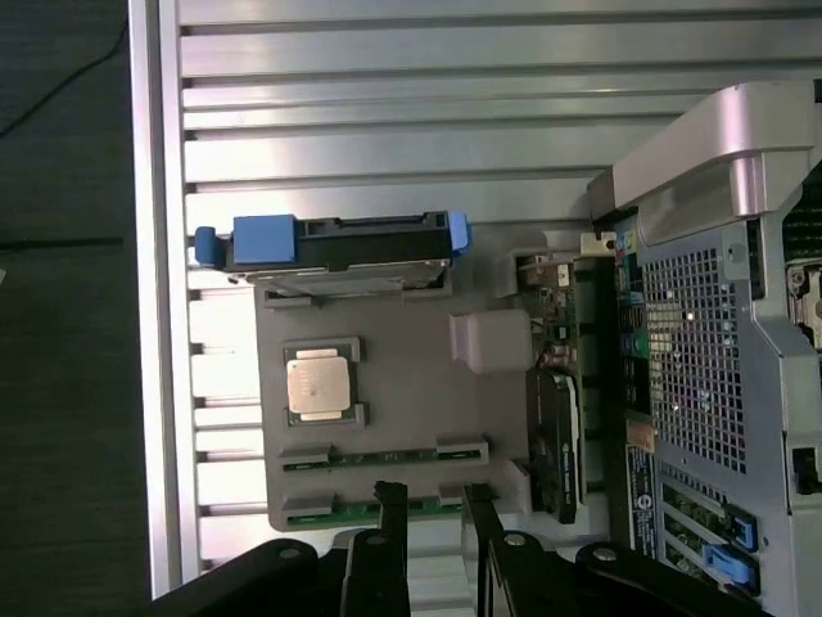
The width of the square silver processor chip is 1.7 inches.
The distance between the lens and the square silver processor chip is 13.9 inches.
